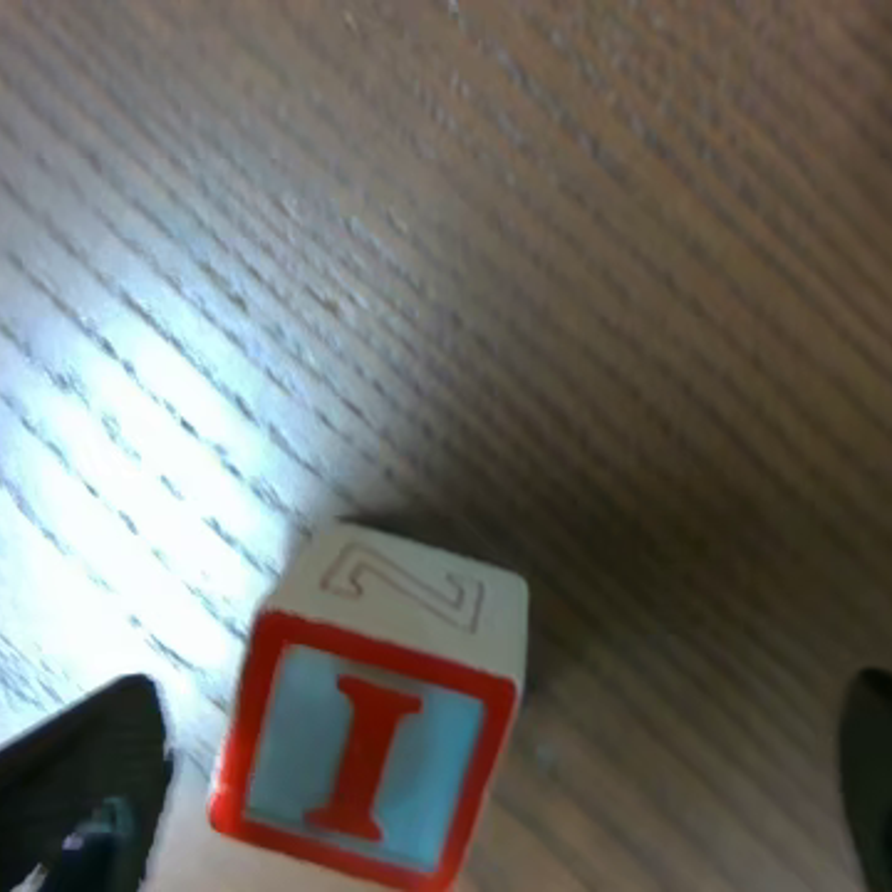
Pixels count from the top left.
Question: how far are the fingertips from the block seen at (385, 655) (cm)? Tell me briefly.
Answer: Roughly 1.8 cm.

